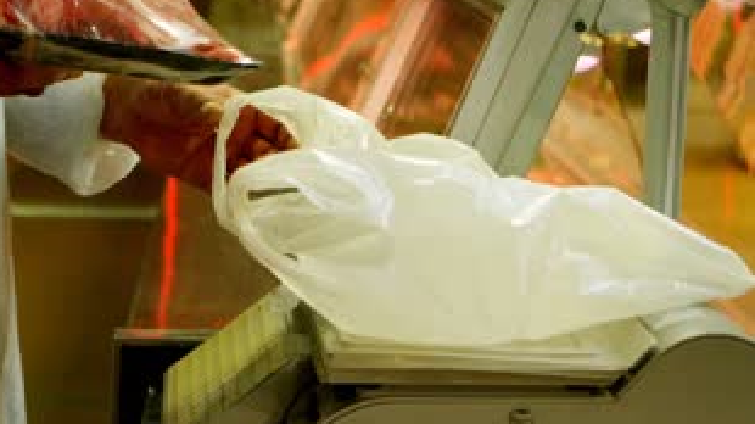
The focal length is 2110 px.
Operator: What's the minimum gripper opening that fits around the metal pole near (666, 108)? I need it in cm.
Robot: Approx. 2.7 cm
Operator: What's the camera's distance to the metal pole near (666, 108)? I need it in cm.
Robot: Approx. 147.6 cm
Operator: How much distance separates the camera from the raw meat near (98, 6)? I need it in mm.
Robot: Approx. 1383 mm
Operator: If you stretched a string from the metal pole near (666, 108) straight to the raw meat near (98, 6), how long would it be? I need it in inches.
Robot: Approx. 16.1 in
